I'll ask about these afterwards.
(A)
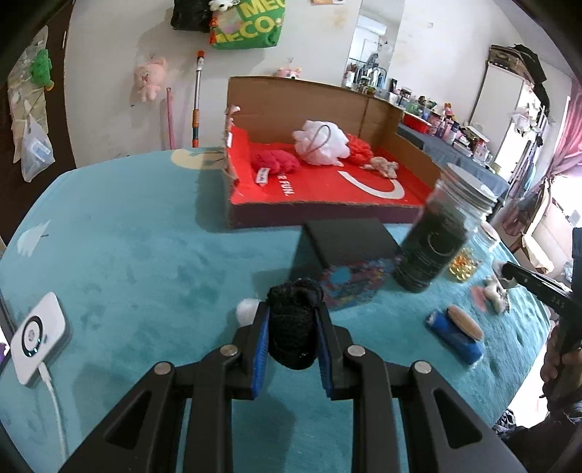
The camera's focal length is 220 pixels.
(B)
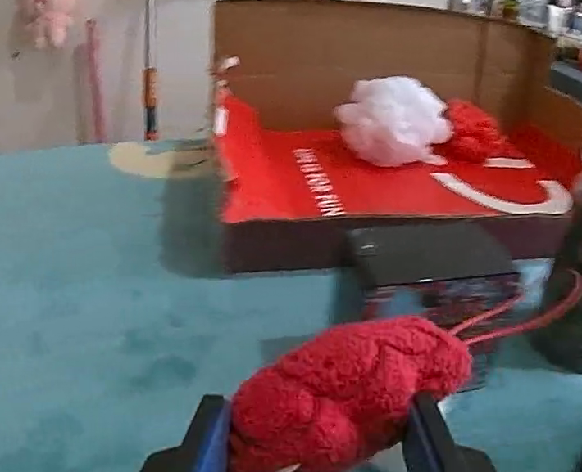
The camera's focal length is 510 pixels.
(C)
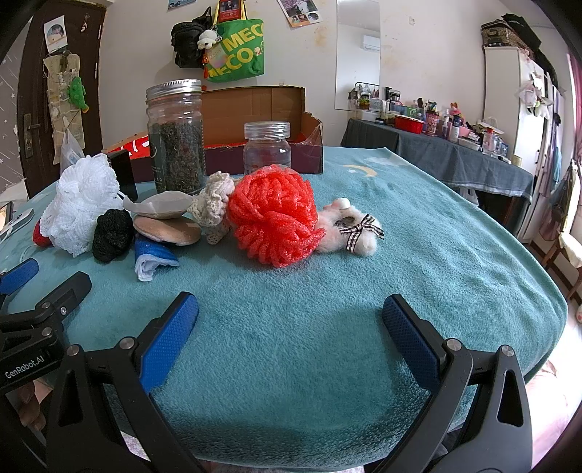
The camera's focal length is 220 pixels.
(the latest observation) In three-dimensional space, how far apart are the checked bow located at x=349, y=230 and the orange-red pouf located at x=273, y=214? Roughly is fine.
6 centimetres

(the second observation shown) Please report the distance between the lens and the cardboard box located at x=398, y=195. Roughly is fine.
39 centimetres

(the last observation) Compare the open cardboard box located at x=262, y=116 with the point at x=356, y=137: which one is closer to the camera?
The open cardboard box located at x=262, y=116

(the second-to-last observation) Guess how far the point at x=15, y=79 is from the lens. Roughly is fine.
124 centimetres

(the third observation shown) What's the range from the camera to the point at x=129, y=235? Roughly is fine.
14 centimetres

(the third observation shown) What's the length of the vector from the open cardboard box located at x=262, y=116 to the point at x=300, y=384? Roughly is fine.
53 centimetres

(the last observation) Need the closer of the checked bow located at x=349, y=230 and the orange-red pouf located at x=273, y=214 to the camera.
The orange-red pouf

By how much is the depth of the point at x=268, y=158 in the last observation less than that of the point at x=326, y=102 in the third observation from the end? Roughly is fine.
18 centimetres

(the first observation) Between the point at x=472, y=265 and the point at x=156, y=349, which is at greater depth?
The point at x=472, y=265

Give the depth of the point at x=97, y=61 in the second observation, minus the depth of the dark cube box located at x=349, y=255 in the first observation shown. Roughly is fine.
110 centimetres

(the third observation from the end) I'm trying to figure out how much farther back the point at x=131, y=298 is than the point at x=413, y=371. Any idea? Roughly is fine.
9 centimetres

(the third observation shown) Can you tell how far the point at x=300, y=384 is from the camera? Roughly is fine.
8 centimetres

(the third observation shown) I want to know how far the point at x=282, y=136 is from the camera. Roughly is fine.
18 centimetres

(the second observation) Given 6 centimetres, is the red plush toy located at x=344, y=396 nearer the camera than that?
No

